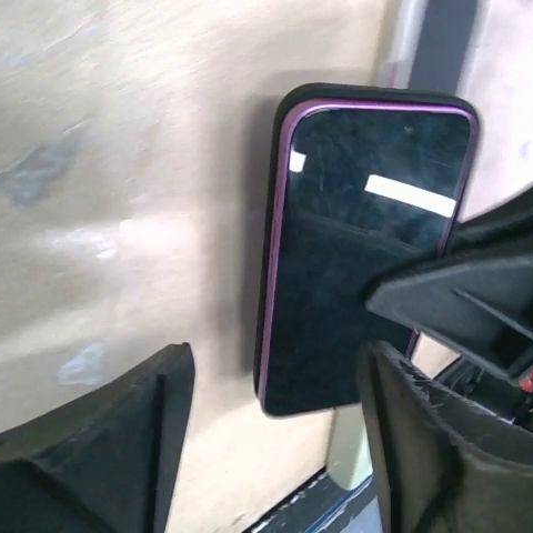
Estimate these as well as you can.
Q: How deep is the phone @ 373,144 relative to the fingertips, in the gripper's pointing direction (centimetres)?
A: 5.9 cm
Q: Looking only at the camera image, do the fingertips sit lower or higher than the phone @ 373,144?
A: Lower
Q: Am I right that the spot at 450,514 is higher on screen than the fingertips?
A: No
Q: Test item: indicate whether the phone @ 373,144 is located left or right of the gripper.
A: Right
